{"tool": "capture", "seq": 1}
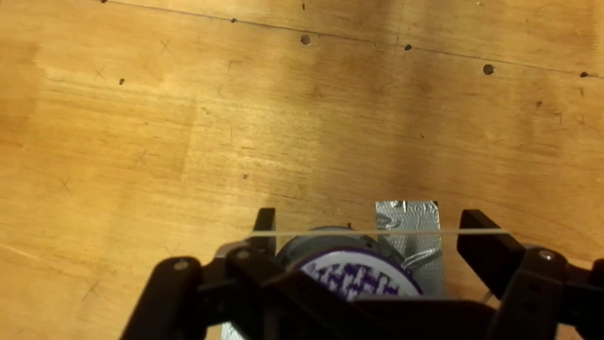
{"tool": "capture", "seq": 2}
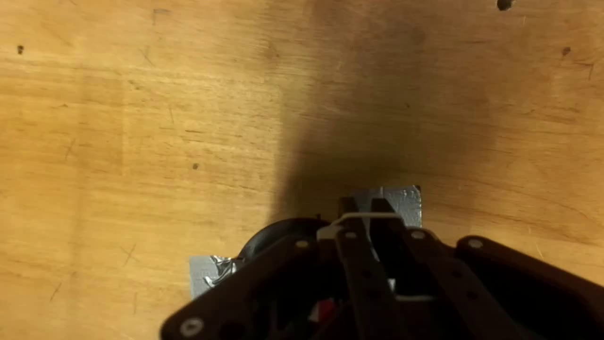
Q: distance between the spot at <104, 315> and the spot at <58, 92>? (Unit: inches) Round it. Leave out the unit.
7
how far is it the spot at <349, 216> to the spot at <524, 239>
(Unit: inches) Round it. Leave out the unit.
6
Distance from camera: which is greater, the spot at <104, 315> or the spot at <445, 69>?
spot at <104, 315>
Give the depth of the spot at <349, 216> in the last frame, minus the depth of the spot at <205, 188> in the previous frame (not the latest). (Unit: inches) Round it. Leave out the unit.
-5
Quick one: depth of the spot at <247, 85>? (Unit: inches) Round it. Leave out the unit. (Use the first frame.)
12
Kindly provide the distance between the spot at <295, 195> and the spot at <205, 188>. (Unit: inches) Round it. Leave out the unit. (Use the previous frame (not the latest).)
3
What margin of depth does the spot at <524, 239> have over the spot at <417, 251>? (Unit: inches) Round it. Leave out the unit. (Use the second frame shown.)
5
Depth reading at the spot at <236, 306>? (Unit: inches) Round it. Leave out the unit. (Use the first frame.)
4
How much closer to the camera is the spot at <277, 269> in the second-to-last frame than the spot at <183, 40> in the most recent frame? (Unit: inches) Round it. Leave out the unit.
5
